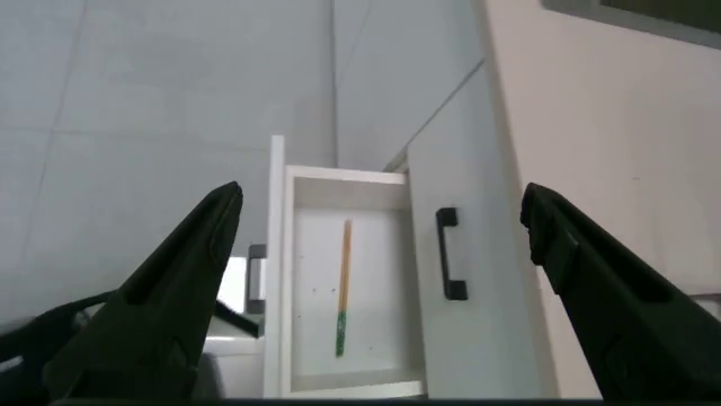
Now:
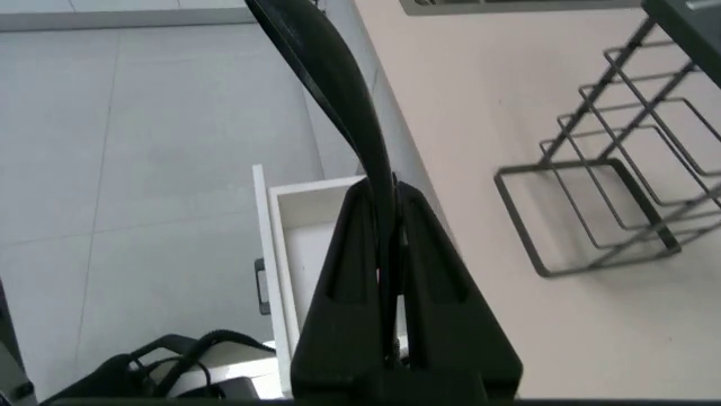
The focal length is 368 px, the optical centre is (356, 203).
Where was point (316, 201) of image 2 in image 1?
[337, 189]
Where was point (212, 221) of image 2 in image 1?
[198, 151]
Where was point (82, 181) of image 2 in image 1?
[46, 61]
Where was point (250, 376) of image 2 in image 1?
[217, 353]
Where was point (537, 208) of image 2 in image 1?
hidden
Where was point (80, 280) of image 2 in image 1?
[31, 184]
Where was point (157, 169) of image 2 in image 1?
[142, 71]
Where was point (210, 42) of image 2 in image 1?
out of view
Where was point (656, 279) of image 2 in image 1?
out of view
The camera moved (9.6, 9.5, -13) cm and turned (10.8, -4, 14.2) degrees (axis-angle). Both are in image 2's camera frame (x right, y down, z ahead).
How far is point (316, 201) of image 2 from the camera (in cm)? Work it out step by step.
Same point in image 1: (337, 189)
Lens distortion: small
With the camera's turn undone = (337, 189) rotated by (-10.8, 4, -14.2) degrees = (368, 260)
Shift in y = 260 - 201 = 59 px
Pixels from centre = 260 - 203 = 57 px
Depth = (focal length * move down - pixels from centre * move ahead) / shift = (368 * 9.5 - 57 * (-13)) / 59 = (3496 - (-741)) / 59 = 4237 / 59 = 71.8 cm
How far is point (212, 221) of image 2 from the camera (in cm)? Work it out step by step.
Same point in image 1: (198, 151)
Lens distortion: small
With the camera's turn undone = (198, 151) rotated by (-10.8, 4, -14.2) degrees = (228, 257)
Shift in y = 257 - 221 = 36 px
Pixels from centre = 257 - 203 = 54 px
Depth = (focal length * move down - pixels from centre * move ahead) / shift = (368 * 9.5 - 54 * (-13)) / 36 = (3496 - (-702)) / 36 = 4198 / 36 = 116.6 cm
